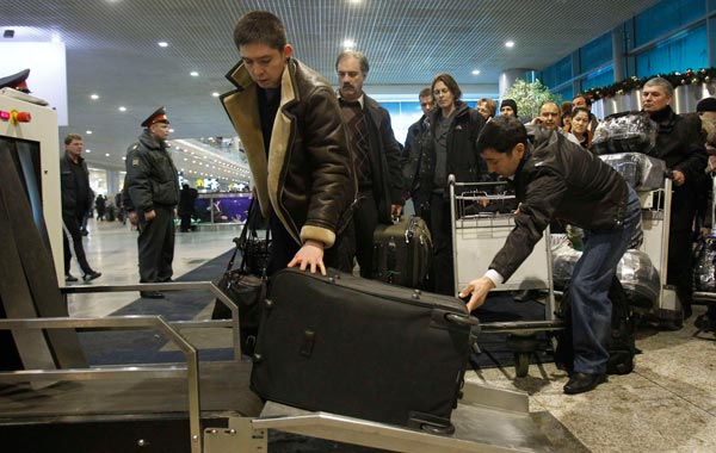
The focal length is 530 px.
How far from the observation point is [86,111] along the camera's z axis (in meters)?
19.1

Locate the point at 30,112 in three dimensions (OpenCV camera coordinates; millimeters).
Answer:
(-1451, -505, 2352)

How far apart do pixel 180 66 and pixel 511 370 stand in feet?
40.3

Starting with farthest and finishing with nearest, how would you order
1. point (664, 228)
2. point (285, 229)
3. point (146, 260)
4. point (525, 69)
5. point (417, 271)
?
point (525, 69) → point (146, 260) → point (664, 228) → point (417, 271) → point (285, 229)

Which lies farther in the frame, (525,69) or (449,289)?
(525,69)

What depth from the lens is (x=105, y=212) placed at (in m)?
36.0

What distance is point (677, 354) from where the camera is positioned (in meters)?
3.44

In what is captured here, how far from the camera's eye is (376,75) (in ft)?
46.7

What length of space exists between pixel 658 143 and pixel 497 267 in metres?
2.96

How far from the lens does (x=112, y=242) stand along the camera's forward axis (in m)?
13.6

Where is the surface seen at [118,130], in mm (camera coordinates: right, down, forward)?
(-10890, -4372, 24156)

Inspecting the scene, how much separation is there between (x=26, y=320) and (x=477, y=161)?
3357 mm

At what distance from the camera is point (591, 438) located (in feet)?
7.58

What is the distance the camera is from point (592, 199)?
2803 mm

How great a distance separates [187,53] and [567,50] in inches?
351

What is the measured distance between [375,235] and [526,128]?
1.00m

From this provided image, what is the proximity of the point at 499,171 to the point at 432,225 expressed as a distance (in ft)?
5.72

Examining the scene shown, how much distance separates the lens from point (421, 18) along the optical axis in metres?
10.1

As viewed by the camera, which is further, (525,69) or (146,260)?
(525,69)

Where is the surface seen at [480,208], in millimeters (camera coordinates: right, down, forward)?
(950, -144, 4121)

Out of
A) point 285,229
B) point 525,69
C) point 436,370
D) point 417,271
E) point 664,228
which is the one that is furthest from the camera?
point 525,69

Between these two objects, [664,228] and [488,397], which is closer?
[488,397]

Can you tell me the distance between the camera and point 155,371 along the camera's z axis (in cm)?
158
